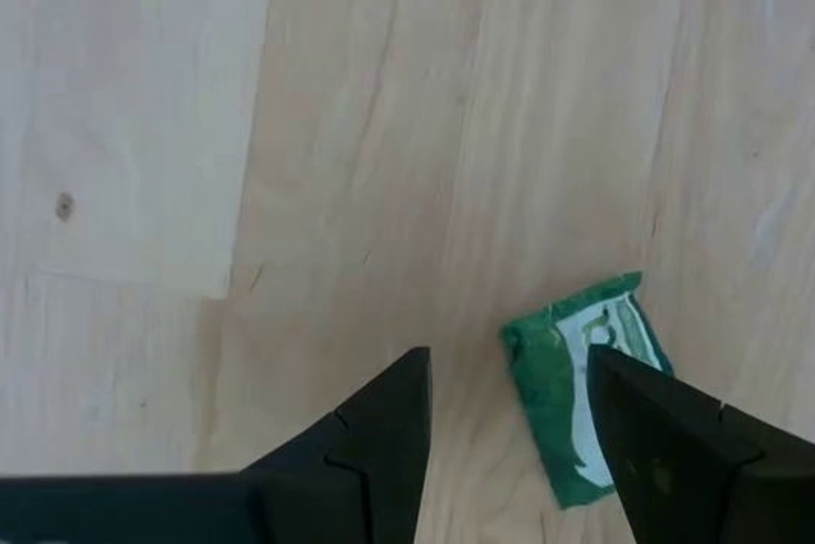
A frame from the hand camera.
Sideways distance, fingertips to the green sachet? 2.0 cm to the right
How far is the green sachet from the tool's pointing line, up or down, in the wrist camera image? 0.9 cm up
